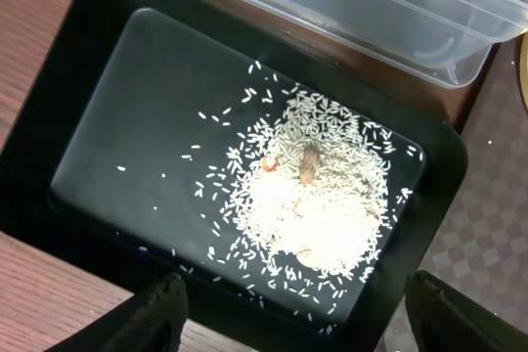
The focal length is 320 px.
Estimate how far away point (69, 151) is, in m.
0.234
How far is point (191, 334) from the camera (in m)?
0.245
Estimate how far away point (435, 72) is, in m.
0.237
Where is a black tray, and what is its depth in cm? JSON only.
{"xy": [170, 64], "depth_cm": 23.4}
